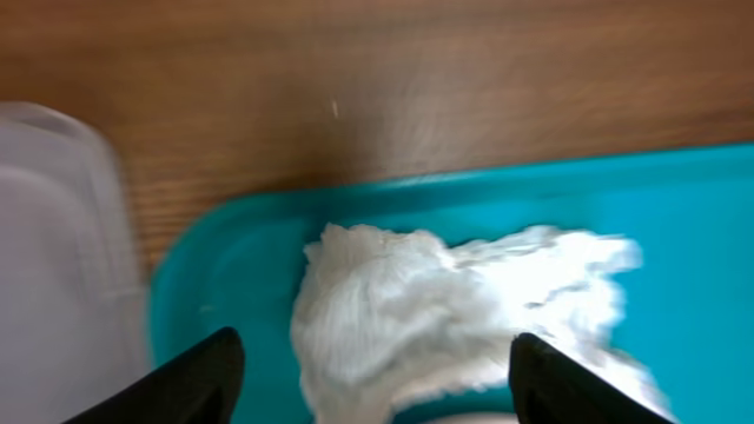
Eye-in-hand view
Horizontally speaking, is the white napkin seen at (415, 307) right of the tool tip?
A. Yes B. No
A
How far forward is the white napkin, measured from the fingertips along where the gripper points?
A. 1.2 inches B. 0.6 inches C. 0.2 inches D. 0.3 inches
A
